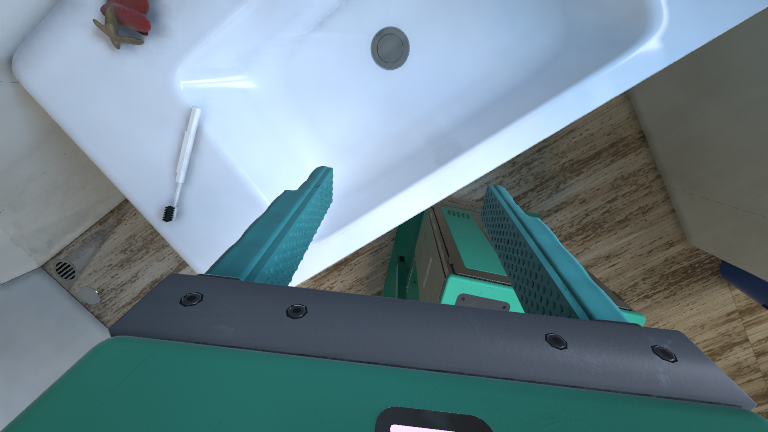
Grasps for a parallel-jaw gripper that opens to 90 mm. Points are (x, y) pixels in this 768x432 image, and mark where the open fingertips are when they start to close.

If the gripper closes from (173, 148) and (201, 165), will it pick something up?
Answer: Yes

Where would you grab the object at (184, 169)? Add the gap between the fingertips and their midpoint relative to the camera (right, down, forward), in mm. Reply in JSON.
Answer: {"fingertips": [[173, 162], [195, 172]], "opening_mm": 33, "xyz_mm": [-293, -71, 468]}

